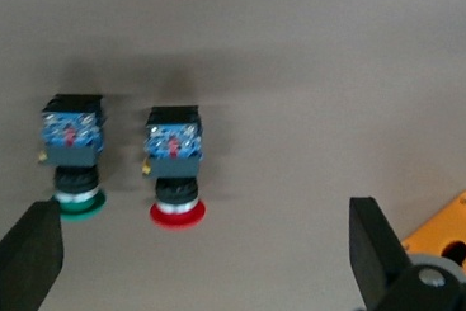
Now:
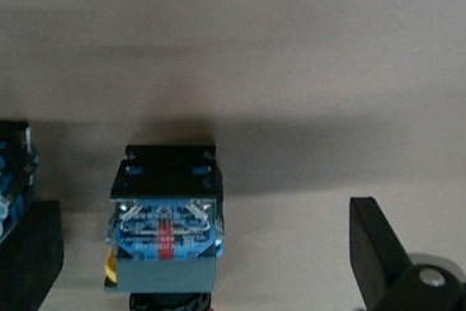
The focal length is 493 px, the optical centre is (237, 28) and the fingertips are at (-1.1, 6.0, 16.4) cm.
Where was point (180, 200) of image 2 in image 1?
[180, 125]
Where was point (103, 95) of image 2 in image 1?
[140, 79]
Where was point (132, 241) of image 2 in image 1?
[157, 148]
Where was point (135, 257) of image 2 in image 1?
[158, 157]
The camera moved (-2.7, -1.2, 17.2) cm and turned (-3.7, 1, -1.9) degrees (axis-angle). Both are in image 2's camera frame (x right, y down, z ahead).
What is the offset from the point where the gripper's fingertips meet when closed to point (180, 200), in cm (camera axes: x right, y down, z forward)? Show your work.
Match in image 1: (180, 125)
Lens distortion: small
Corrected for the turn = (180, 125) rotated by (3.7, -1, 1.9) degrees = (169, 90)
Parallax in y = 90 - 200 = -110 px
Pixels from centre = 90 - 28 = 62 px
Depth = (focal length × move down - pixels from centre × move ahead) / parallax = (493 × (-1.2) - 62 × 17.2) / (-110) = (-591.6 - 1066.4) / (-110) = -1658 / (-110) = 15.1 cm
Right of the camera = (x - centre x) × depth / focal length = (180 - 237) × 15.1 / 493 = -1.7 cm
Down from the camera = (y - centre y) × depth / focal length = (200 - 28) × 15.1 / 493 = 5.3 cm
Offset = (right, down, depth) - fingertips = (-1.7, 5.3, 15.1) - (-1.1, 6.0, 16.4) = (-0.6, -0.7, -1.3) cm
Is that point where the fingertips would close? yes
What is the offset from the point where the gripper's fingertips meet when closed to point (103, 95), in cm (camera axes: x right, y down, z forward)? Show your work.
Match in image 1: (140, 79)
Lens distortion: small
Corrected for the turn = (140, 79) rotated by (3.7, -1, 1.9) degrees = (130, 44)
Parallax in y = 44 - 95 = -51 px
Pixels from centre = 44 - 28 = 16 px
Depth = (focal length × move down - pixels from centre × move ahead) / parallax = (493 × (-1.2) - 16 × 17.2) / (-51) = (-591.6 - 275.2) / (-51) = -866.8 / (-51) = 17.0 cm
Right of the camera = (x - centre x) × depth / focal length = (103 - 237) × 17.0 / 493 = -4.6 cm
Down from the camera = (y - centre y) × depth / focal length = (95 - 28) × 17.0 / 493 = 2.3 cm
Offset = (right, down, depth) - fingertips = (-4.6, 2.3, 17.0) - (-1.1, 6.0, 16.4) = (-3.5, -3.7, 0.6) cm
Is that point where the fingertips would close? no
